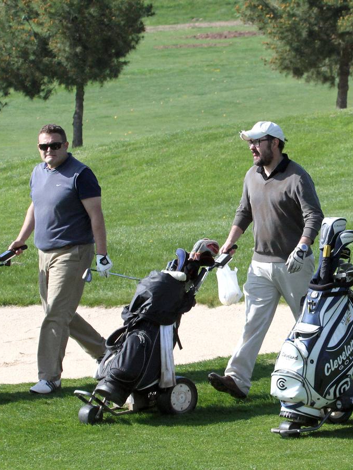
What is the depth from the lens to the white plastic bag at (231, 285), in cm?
1445.3
